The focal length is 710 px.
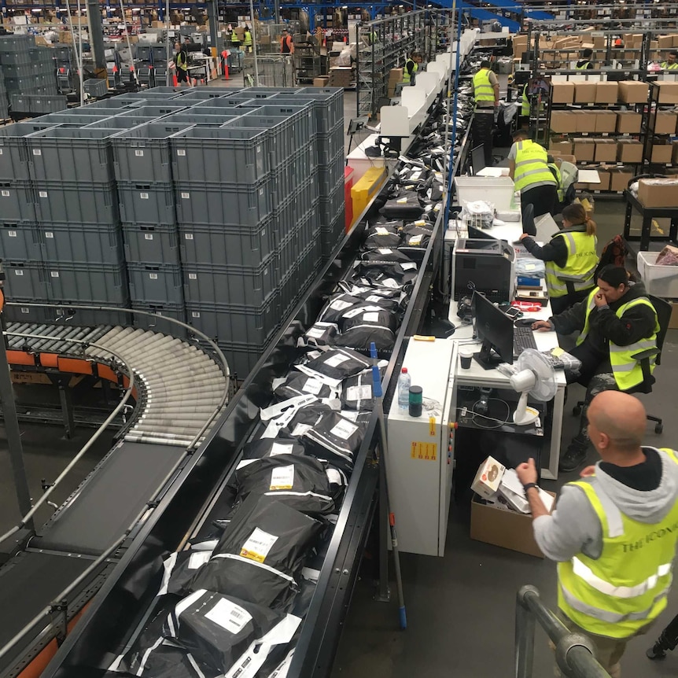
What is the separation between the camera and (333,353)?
4949 millimetres

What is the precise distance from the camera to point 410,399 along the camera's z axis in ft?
12.0

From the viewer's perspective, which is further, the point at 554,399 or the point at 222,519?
the point at 554,399

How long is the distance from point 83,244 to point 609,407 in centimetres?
429

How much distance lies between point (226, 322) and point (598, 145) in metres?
8.33

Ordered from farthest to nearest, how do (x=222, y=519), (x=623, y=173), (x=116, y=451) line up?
(x=623, y=173), (x=116, y=451), (x=222, y=519)

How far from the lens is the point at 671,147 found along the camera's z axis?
1112 cm

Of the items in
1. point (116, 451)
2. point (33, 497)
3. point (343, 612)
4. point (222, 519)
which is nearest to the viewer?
point (343, 612)

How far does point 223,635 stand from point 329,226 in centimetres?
515

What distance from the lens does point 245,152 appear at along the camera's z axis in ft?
16.0

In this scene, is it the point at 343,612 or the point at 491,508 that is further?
the point at 491,508

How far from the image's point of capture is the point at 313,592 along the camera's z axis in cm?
304

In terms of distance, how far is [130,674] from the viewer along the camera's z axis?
2818 mm

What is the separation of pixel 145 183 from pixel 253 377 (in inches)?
72.1

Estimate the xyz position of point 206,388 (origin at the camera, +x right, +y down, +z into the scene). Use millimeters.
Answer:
(-917, 340, 4883)

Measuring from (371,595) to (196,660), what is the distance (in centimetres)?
145

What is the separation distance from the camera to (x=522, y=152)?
8.11 m

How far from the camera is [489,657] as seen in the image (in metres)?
3.62

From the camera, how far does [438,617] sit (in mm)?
3879

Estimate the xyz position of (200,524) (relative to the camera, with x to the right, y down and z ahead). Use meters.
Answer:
(-0.71, 0.95, 3.63)

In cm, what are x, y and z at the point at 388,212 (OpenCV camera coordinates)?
(57, -145, 809)

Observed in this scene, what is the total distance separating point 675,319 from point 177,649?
6192 mm

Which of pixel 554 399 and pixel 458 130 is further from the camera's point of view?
pixel 458 130
